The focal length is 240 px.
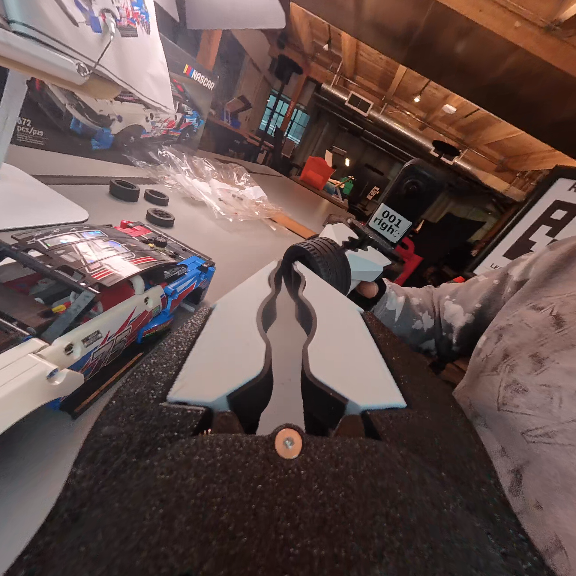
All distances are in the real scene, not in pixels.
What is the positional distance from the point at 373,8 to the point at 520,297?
4.533 m

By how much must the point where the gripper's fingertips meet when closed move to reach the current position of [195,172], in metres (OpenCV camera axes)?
(-0.233, -0.278, 0.458)

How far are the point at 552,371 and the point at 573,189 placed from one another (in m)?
0.604

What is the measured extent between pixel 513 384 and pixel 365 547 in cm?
24.4

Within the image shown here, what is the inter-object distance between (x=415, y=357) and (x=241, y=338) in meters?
0.057

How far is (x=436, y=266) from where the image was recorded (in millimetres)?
2713

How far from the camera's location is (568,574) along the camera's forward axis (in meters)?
0.132

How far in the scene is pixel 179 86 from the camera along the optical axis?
0.546 metres

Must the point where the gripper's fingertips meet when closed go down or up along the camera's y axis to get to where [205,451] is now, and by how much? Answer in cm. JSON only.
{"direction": "down", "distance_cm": 4.8}

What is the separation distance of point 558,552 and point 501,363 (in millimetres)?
128

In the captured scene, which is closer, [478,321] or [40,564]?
[40,564]

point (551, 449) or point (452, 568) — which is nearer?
point (452, 568)

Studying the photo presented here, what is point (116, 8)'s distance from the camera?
0.292m

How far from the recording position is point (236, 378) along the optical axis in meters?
0.070

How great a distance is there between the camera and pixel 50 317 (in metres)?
0.147

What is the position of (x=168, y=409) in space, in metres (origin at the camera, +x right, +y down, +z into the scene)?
(-0.031, 0.031, 0.062)

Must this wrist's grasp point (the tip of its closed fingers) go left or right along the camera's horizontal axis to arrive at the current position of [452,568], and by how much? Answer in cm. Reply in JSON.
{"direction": "right", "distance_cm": 2.5}

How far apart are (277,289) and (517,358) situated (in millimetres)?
240

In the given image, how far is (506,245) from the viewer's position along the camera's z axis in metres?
0.604

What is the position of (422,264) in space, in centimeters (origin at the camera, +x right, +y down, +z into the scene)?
(67.6, -12.0, 121.1)

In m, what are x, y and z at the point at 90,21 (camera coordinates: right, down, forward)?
(-0.211, -0.285, 0.258)

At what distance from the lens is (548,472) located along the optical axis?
0.521 feet

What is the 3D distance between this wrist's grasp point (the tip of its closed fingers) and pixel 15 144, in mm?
562

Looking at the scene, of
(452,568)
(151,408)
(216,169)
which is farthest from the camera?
(216,169)

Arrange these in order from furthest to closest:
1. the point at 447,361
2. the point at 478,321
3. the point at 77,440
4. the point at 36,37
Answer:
the point at 447,361 → the point at 478,321 → the point at 36,37 → the point at 77,440

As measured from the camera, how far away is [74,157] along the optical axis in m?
0.469

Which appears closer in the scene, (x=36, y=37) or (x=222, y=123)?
(x=36, y=37)
